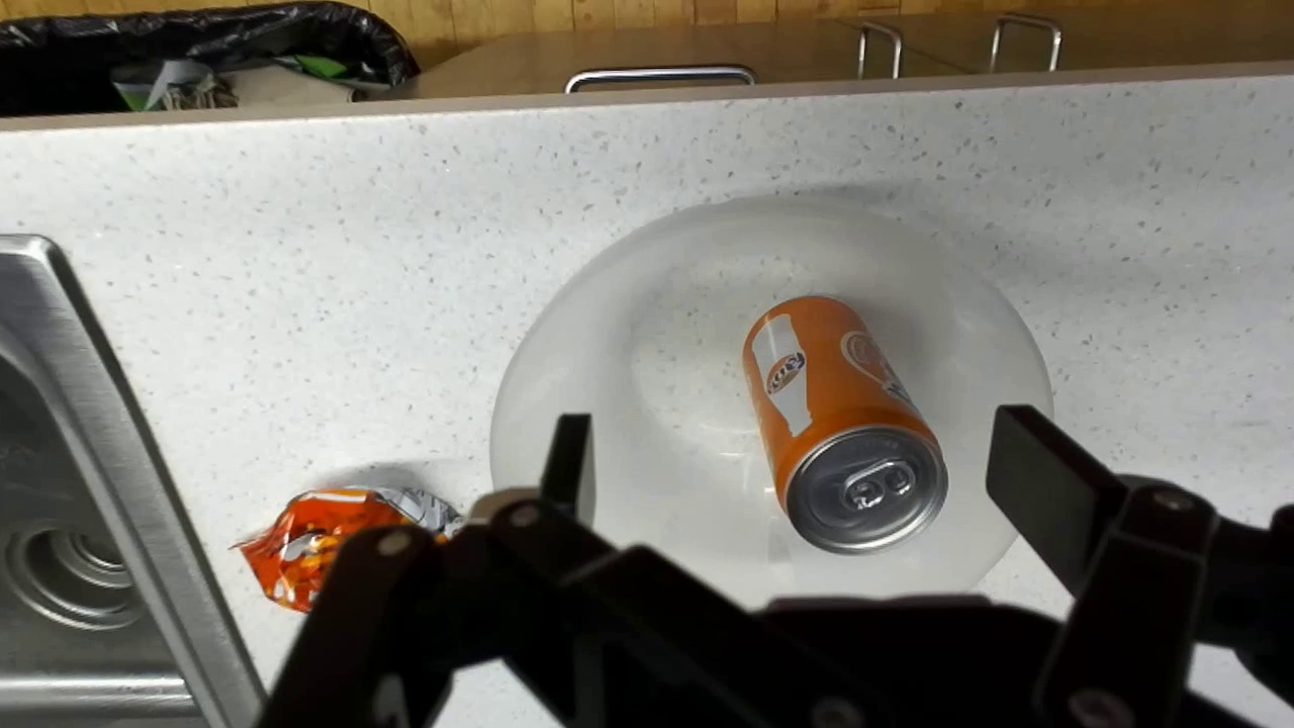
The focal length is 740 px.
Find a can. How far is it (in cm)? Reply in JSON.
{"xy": [824, 375], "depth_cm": 26.2}
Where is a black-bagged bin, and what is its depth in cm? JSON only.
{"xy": [364, 41], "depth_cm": 64.4}
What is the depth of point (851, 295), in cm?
32.7
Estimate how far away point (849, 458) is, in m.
0.24
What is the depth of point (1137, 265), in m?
0.32
